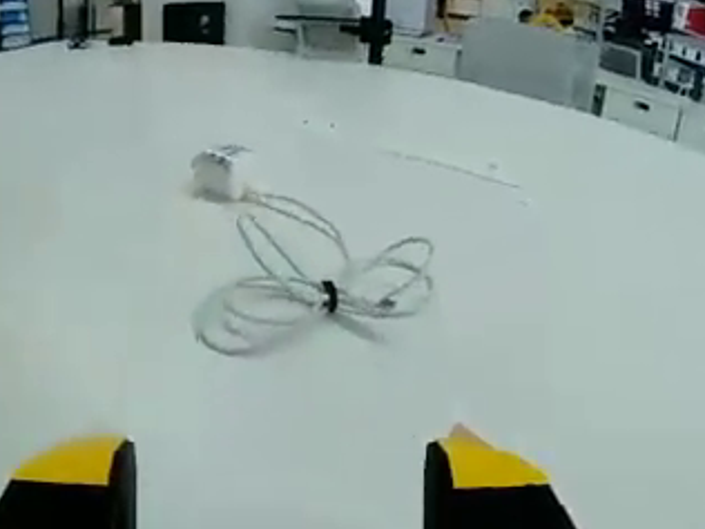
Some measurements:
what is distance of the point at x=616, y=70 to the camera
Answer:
3286 millimeters
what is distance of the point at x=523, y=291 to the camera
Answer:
284 millimeters
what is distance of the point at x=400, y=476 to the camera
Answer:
165 millimeters
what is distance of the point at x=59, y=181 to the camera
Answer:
346 millimeters
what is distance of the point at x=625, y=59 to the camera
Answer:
3228 millimeters
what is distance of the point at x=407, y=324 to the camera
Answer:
246 millimeters
